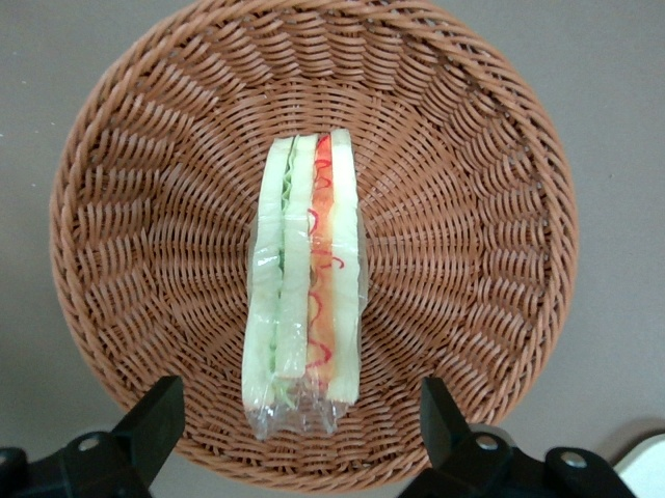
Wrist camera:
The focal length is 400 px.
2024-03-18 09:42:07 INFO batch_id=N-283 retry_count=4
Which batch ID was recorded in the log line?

The batch ID recorded was N-283.

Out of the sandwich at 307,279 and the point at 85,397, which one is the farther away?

Depth comparison of the sandwich at 307,279 and the point at 85,397: the farther is the point at 85,397.

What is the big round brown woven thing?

A wicker basket.

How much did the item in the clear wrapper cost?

I can't tell its price from the photo.

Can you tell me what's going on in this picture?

A robot gripper's two black fingers are at the bottom edge of a view looking down on a plastic-wrapped sandwich in a round wicker basket on a grey surface.

